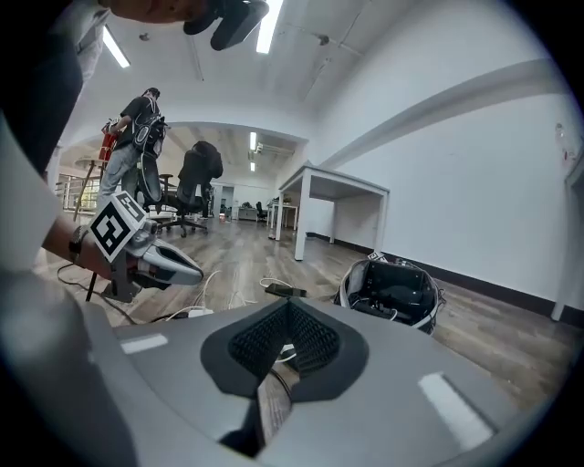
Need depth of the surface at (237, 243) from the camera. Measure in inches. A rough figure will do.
Around 57 inches
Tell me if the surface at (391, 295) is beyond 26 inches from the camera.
No
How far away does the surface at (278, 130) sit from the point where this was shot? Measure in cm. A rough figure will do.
Around 254 centimetres
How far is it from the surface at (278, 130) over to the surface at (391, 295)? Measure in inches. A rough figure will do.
Around 127 inches
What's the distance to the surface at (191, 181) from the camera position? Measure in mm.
Around 1373 millimetres
